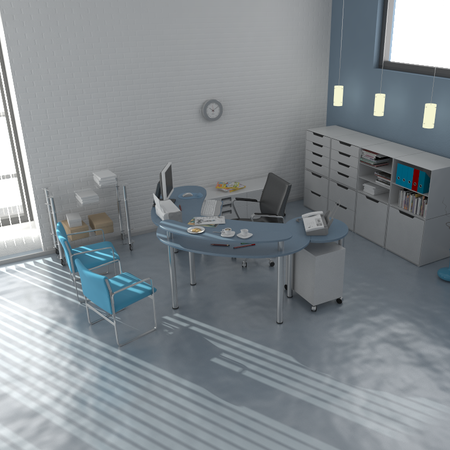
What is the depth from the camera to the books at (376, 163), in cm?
641.0
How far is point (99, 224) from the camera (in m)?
6.118
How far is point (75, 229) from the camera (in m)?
5.979
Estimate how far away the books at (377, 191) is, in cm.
655.7
